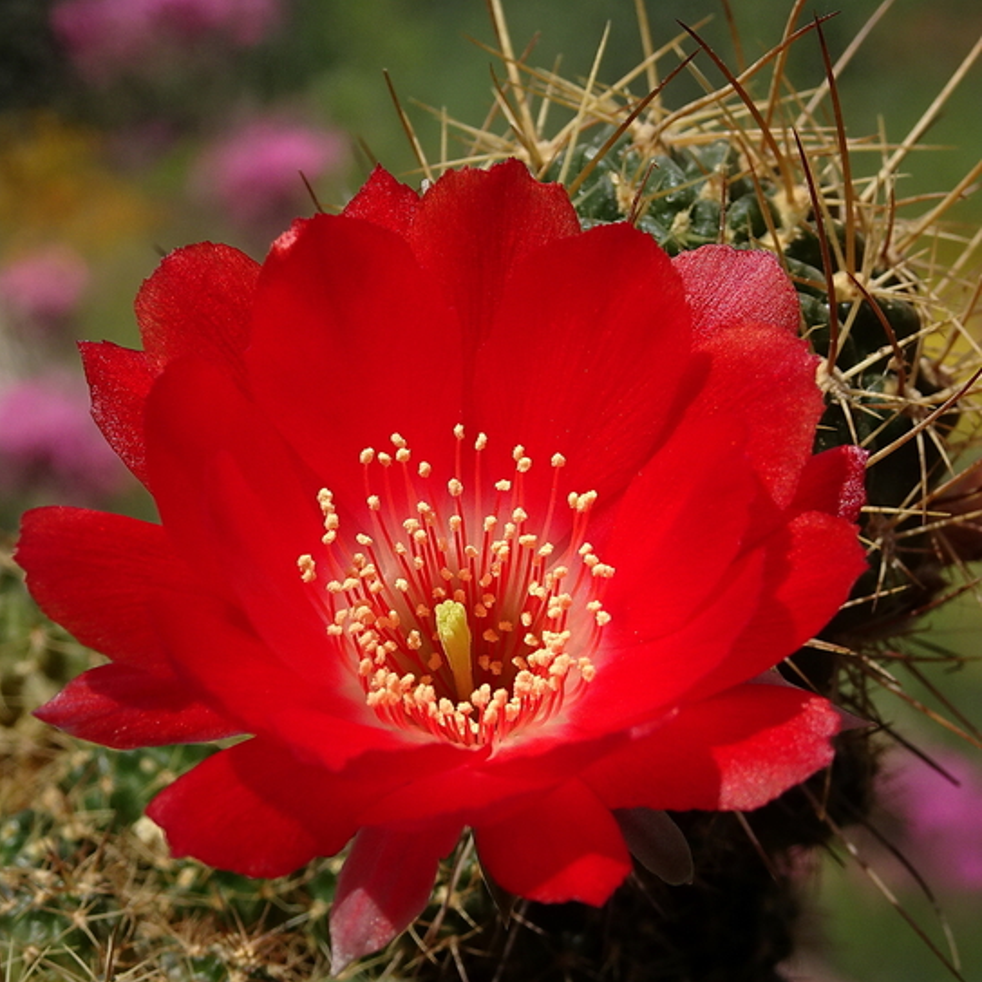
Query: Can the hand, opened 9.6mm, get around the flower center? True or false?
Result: False
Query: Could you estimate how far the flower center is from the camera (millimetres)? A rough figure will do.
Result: About 139mm
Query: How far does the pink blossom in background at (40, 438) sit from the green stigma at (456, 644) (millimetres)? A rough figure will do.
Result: About 183mm
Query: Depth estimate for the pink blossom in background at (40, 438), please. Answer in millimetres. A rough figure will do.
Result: About 301mm
